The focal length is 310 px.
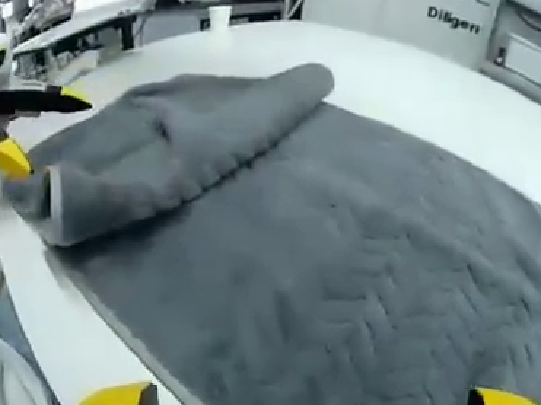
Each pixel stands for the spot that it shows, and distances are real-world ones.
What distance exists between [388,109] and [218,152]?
0.825 feet

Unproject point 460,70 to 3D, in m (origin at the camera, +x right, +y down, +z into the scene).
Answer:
(0.537, -0.416, 0.727)

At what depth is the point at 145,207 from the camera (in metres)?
0.203

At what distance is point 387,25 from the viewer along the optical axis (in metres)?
2.292

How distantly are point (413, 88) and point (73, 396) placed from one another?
0.601 meters

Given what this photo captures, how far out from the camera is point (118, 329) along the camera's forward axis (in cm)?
14.5

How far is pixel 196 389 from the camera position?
0.399 feet

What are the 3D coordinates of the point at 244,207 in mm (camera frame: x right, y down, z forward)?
(-19, 3, 218)

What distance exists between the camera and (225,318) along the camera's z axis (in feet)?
0.496

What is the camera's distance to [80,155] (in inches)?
10.94

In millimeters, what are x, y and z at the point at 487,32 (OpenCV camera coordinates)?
(1671, -1485, 1762)

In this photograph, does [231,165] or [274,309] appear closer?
[274,309]

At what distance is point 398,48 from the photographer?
822 millimetres

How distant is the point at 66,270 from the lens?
17.5 centimetres

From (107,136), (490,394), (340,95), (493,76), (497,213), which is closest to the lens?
(490,394)

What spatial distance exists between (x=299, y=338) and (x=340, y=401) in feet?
0.125

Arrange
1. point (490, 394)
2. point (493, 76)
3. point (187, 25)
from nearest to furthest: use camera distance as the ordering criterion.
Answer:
1. point (490, 394)
2. point (493, 76)
3. point (187, 25)

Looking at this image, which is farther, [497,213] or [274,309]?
[497,213]

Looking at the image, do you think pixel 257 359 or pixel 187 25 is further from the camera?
pixel 187 25

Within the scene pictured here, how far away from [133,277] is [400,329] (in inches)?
6.22

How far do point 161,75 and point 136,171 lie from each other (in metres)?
0.330

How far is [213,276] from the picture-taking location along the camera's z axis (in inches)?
6.79

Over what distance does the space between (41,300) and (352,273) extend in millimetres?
205
